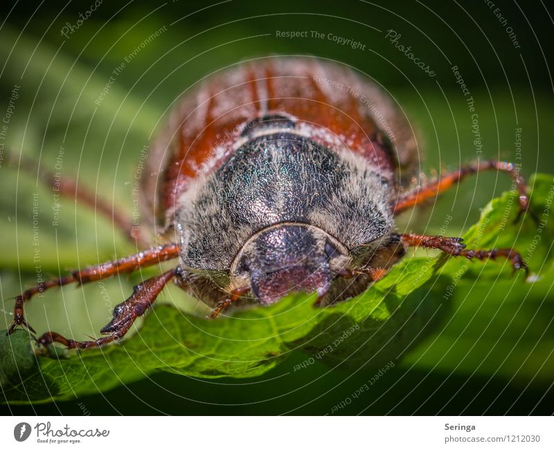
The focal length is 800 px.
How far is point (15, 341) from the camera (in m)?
0.031
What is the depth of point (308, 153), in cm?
3.4
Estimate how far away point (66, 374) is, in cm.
3.0
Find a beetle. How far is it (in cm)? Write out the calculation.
Position in the image: (274, 194)
Edge pixels: (16, 298), (511, 165)
Apparent size = sqrt((511 - 16)**2 + (298 - 165)**2) = 513 px
Physical size ~ 2.2 cm
Depth = focal length * physical size / apparent size = 800 * 2.2 / 513 = 3.4 cm
